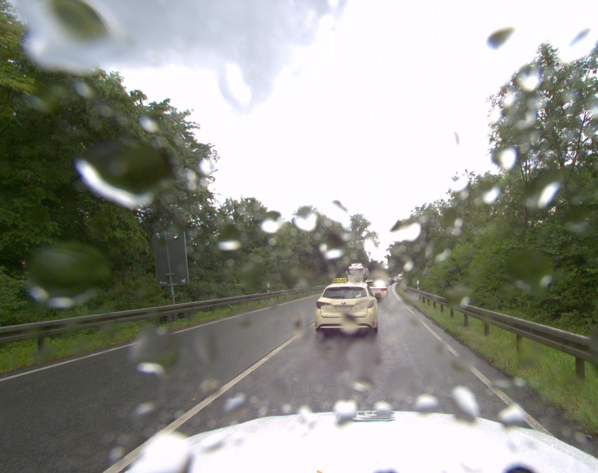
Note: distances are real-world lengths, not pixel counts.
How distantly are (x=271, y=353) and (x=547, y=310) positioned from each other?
9.74m

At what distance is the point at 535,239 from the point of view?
529 inches

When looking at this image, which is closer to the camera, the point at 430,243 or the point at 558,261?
the point at 558,261

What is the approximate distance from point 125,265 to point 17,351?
8200mm

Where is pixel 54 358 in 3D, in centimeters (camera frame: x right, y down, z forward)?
(-484, 248, 798)

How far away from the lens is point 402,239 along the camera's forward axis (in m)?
52.8

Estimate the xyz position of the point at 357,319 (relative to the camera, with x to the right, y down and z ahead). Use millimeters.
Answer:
(1502, 2093, 8820)

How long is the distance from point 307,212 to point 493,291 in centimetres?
4438

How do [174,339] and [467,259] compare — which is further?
[467,259]

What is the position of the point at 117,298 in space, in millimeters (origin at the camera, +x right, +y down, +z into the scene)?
(-6505, 2359, 14371)

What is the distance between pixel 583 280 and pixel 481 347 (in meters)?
6.59

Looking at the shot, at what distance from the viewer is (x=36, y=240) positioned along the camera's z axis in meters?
12.5

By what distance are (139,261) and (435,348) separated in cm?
1463

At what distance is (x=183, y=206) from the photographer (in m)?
18.2

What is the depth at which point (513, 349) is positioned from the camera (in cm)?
596

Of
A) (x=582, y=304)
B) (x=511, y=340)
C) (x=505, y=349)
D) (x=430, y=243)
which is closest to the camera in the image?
(x=505, y=349)

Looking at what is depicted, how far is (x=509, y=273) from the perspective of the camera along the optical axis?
13.6 metres

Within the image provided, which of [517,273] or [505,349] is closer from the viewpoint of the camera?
[505,349]

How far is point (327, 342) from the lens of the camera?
9.01 metres

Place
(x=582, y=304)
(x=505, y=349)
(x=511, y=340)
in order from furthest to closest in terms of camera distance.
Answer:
(x=582, y=304), (x=511, y=340), (x=505, y=349)

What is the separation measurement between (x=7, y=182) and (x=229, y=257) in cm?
1568

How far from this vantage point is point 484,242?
2117cm

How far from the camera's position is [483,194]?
1724cm
